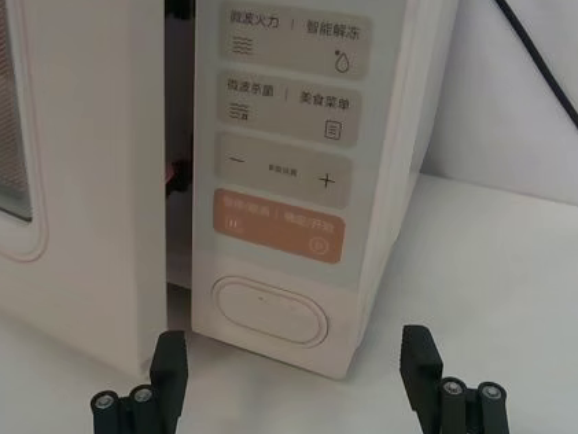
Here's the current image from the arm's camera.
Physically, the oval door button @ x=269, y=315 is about 5.6 cm in length.
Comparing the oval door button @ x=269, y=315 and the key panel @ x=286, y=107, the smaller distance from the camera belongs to the key panel.
